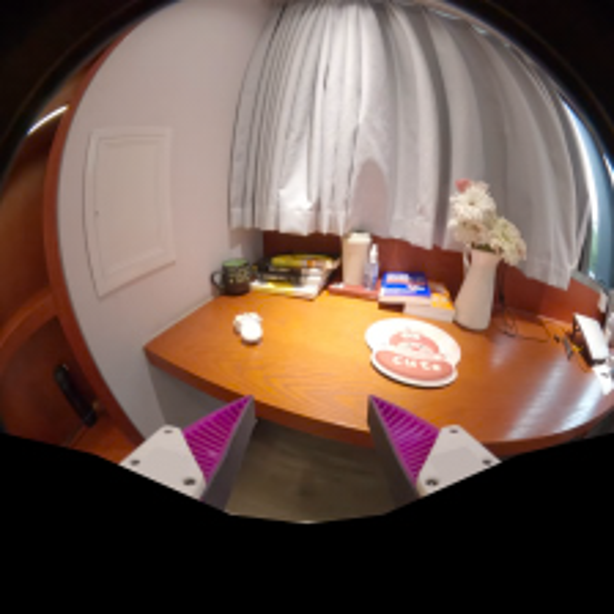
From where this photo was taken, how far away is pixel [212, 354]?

~459 mm

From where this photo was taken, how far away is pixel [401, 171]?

~634 mm

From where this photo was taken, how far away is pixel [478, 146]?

~426 mm

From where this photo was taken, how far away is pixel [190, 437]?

~92 mm

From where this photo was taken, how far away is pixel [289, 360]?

~455 mm

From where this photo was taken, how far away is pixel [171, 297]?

~547 mm

